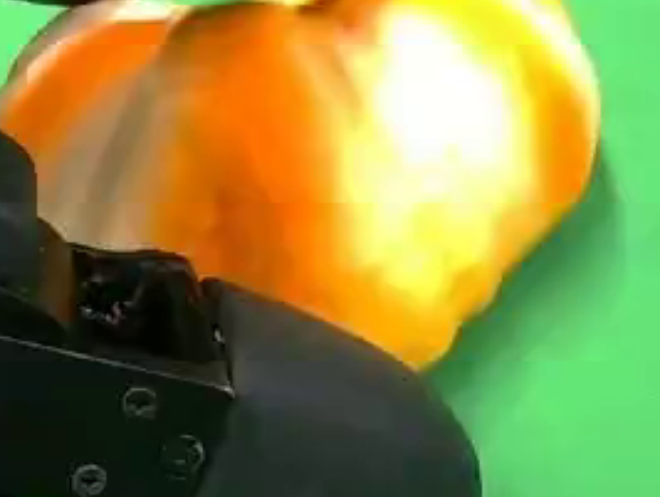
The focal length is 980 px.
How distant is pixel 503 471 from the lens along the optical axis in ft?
0.470

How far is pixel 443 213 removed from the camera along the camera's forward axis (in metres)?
0.134

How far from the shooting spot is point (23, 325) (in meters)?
0.082

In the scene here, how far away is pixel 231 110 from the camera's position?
124 mm

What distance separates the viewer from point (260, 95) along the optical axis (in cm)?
12.5

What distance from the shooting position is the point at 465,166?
13.7cm

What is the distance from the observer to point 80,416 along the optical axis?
8.5 cm

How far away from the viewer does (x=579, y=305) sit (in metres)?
0.160

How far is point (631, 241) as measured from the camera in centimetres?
16.7
